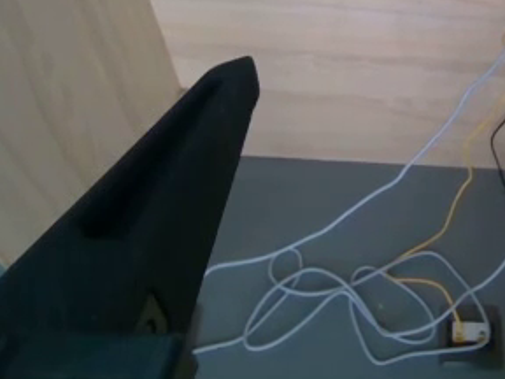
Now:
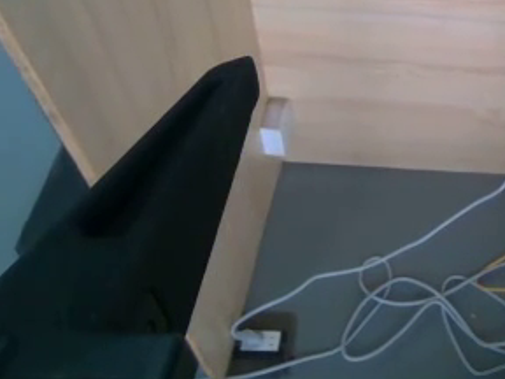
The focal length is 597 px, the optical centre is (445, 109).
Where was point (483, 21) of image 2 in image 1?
[379, 11]
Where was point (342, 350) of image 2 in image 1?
[244, 339]
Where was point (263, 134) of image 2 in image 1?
hidden
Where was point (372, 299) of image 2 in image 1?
[279, 289]
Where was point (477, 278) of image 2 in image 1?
[387, 268]
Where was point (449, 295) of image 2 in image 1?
[357, 285]
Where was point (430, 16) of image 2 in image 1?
[326, 6]
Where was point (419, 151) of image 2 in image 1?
[339, 143]
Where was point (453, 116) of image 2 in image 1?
[366, 107]
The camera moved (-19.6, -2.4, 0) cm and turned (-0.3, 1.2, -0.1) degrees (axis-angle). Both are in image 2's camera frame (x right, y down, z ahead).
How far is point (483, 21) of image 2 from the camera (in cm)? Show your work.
Match in image 1: (379, 11)
Lens distortion: small
With the camera's turn undone = (379, 11) rotated by (0.3, -1.2, 0.1) degrees = (366, 7)
Disparity in x = 366 - 483 = -117 px
Pixels from centre = 366 - 445 = -79 px
Depth = (focal length * move right - pixels from centre * move ahead) / disparity = (597 * (-19.6) - (-79) * 0) / (-117) = (-11701.2 - 0) / (-117) = -11701.2 / (-117) = 100.0 cm
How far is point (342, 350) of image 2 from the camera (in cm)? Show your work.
Match in image 1: (244, 339)
Lens distortion: small
With the camera's turn undone = (244, 339) rotated by (0.3, -1.2, 0.1) degrees = (230, 337)
Disparity in x = 230 - 342 = -112 px
Pixels from centre = 230 - 445 = -215 px
Depth = (focal length * move right - pixels from centre * move ahead) / disparity = (597 * (-19.6) - (-215) * 0) / (-112) = (-11701.2 - 0) / (-112) = -11701.2 / (-112) = 104.5 cm
